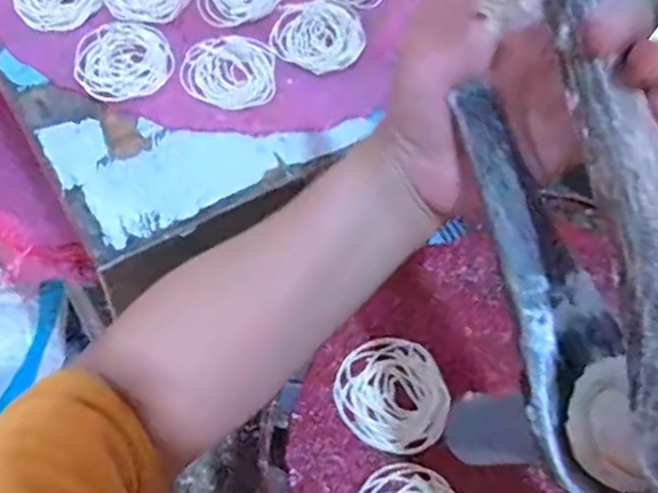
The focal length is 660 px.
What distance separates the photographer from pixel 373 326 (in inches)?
17.51

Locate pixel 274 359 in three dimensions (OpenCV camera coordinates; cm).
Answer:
(-2.9, 5.7, 32.6)

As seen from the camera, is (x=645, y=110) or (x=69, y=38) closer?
(x=645, y=110)

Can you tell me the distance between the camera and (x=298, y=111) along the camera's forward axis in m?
0.481

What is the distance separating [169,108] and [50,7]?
13.0 cm

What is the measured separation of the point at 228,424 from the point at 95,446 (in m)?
0.079

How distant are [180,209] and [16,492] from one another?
0.753ft

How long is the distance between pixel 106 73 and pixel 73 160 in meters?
0.076

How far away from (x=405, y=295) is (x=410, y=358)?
0.150 ft

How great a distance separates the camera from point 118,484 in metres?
0.257

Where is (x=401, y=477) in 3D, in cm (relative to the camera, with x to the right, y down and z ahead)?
(4.1, 14.0, 39.8)

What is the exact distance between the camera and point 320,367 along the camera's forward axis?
422 mm

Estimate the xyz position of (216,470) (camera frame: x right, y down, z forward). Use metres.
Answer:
(-0.103, 0.203, 0.575)

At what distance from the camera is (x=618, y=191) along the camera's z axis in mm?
241

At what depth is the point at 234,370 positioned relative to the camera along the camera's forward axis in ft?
1.035

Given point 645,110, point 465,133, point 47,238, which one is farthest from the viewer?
point 47,238

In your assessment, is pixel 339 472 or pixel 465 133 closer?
pixel 465 133

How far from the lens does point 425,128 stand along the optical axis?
298 mm

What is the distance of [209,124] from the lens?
463 millimetres

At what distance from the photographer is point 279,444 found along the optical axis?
39.8cm

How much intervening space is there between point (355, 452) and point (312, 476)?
0.100ft

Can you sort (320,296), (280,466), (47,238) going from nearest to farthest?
(320,296), (280,466), (47,238)

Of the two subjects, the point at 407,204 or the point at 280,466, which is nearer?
the point at 407,204
